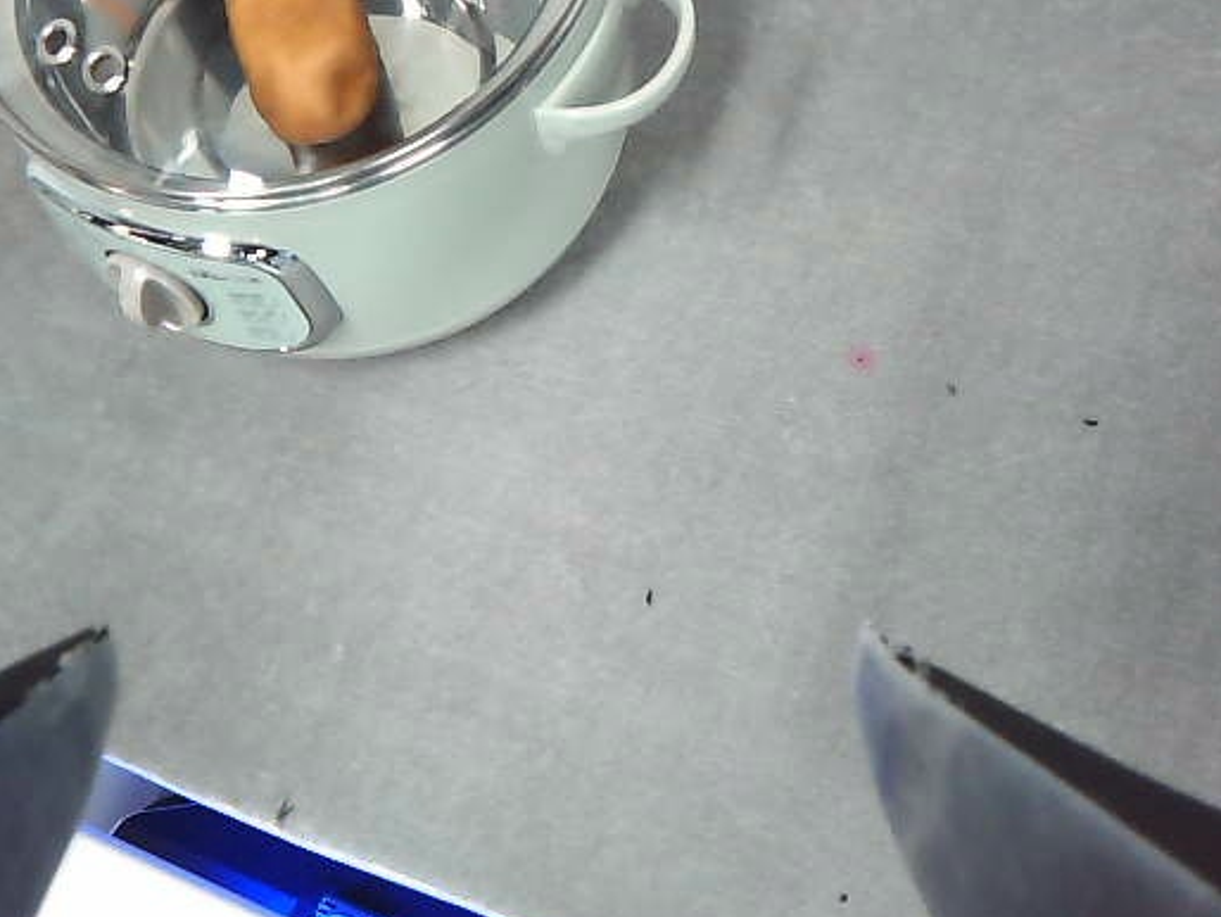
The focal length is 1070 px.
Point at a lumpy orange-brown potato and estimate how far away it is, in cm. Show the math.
Position in the image: (302, 36)
Endpoints: (239, 55), (365, 13)
Apparent size = √((365 − 239)² + (55 − 13)²) = 133 px
Real size ≈ 5.0 cm
Depth = focal length × real size ÷ apparent size = 1070 × 5.0 ÷ 133 = 40.2 cm
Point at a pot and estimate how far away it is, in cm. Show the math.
Position in the image: (229, 238)
Endpoints: (8, 121), (635, 121)
Apparent size = 635 − 8 = 627 px
Real size ≈ 20.9 cm
Depth = focal length × real size ÷ apparent size = 1070 × 20.9 ÷ 627 = 35.7 cm
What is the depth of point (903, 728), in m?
0.12
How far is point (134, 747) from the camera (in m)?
0.43
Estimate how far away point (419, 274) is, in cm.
39.4
